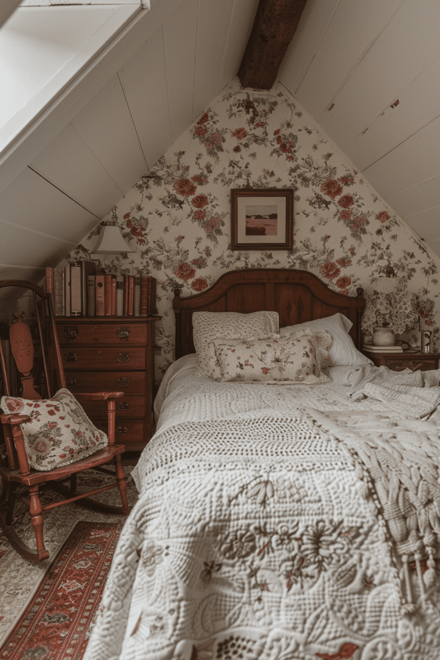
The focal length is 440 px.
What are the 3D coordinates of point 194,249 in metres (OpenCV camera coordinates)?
(-0.18, -0.58, 3.14)

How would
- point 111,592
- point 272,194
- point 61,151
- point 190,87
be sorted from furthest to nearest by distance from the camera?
point 272,194
point 190,87
point 61,151
point 111,592

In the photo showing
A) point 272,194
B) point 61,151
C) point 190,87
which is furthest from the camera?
point 272,194

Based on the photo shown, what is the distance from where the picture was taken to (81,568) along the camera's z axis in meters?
1.67

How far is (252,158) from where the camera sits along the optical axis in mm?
3141

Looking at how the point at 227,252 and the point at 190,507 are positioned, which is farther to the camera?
the point at 227,252

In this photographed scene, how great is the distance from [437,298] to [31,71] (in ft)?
9.50

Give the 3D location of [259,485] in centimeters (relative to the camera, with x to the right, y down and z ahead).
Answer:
(10, 38, 108)

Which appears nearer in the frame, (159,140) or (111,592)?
(111,592)

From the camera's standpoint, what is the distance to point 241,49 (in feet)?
8.91

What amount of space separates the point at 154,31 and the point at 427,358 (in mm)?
2333

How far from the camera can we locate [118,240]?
113 inches

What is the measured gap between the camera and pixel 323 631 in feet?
3.21

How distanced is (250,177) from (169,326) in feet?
4.01

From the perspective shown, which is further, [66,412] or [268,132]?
[268,132]

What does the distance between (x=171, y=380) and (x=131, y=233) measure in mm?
1180

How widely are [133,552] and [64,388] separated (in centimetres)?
130

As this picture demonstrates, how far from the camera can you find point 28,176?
189 centimetres

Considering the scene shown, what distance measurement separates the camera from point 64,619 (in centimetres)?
141

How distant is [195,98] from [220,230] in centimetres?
86

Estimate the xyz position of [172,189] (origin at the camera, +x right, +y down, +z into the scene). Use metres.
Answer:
(-0.34, -1.00, 3.11)

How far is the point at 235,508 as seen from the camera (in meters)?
1.04

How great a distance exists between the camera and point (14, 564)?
1692mm
